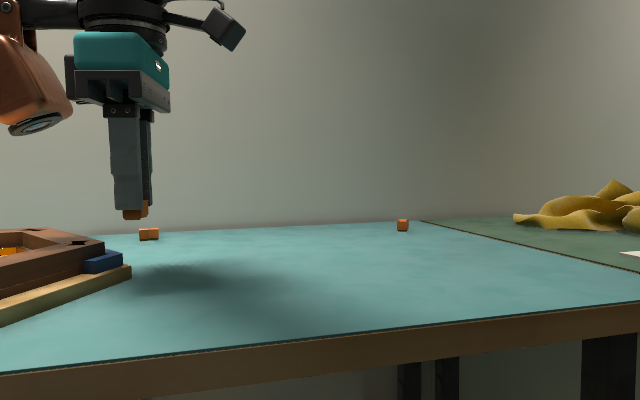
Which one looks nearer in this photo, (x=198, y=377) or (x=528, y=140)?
(x=198, y=377)

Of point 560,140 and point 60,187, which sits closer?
point 60,187

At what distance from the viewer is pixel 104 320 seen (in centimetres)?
31.1

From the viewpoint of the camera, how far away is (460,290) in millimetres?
374

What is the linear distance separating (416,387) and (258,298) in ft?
1.726

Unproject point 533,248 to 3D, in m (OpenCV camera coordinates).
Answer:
(0.248, 0.056, 0.562)

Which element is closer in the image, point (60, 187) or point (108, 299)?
point (108, 299)

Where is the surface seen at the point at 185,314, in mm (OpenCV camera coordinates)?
(-90, 76, 322)

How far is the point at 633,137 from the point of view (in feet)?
3.136

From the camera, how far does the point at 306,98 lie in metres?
0.769

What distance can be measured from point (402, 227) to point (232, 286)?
35.4cm

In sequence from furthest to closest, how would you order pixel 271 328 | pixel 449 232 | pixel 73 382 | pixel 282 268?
pixel 449 232 → pixel 282 268 → pixel 271 328 → pixel 73 382

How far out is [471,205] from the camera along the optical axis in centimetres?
86.6

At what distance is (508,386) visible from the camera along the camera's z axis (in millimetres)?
916

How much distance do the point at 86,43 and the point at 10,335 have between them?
20.1 centimetres

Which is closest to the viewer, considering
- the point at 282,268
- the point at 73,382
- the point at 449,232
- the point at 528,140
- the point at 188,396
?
the point at 73,382

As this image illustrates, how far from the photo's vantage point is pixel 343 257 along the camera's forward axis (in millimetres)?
509

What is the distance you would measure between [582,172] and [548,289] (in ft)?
2.146

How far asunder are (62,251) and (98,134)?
1.200 feet

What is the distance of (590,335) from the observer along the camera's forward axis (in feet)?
1.098

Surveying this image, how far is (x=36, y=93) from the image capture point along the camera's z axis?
0.365m

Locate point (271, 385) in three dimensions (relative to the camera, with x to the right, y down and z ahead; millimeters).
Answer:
(-79, 302, 787)

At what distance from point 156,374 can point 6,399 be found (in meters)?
0.070
